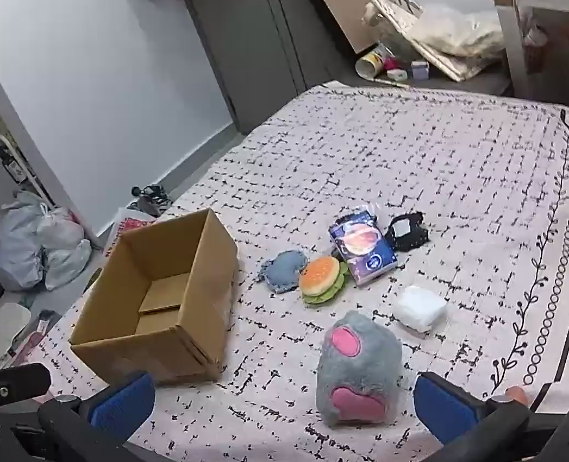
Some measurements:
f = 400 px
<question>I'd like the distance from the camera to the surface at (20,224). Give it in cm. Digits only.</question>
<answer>143.6</answer>
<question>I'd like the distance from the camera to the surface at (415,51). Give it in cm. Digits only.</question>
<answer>98.9</answer>
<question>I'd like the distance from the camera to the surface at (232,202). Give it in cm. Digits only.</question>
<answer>67.6</answer>
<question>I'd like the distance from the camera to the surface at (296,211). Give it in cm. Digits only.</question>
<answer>60.6</answer>
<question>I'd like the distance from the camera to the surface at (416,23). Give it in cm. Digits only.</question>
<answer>94.3</answer>
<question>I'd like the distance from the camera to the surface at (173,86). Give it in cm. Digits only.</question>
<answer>169.1</answer>
